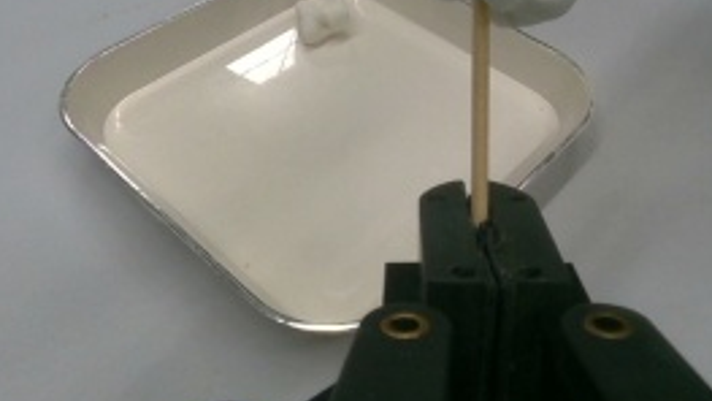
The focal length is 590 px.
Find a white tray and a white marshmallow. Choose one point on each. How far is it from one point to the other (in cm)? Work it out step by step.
White tray: at (282, 142), depth ≈ 21.6 cm
White marshmallow: at (320, 12), depth ≈ 24.3 cm
Gap across the image ≈ 5.7 cm
Depth gap = 24.3 - 21.6 = 2.7 cm
Total distance = √(gap across the image² + depth gap²) = √(5.7² + 2.7²) = 6.3 cm
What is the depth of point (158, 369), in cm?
16.2
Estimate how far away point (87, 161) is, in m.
0.207
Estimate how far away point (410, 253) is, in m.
0.189
